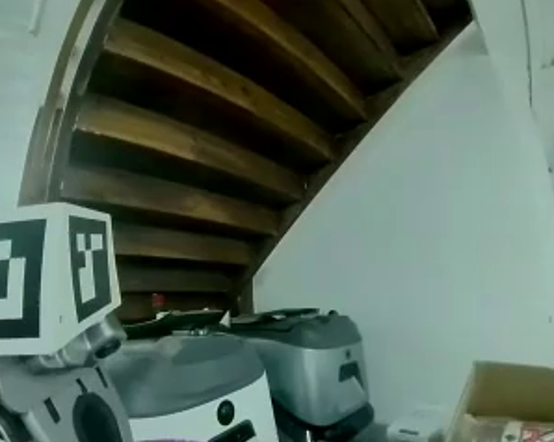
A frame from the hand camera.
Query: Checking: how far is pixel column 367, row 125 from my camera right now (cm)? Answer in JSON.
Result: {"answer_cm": 152.8}
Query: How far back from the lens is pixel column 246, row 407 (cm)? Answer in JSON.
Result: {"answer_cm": 53.1}
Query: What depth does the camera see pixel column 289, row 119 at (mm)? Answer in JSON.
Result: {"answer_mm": 1370}
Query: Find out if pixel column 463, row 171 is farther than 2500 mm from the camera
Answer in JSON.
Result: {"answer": false}
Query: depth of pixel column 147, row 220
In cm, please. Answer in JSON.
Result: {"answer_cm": 138.8}
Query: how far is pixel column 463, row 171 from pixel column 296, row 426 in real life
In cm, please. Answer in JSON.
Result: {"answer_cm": 136.3}
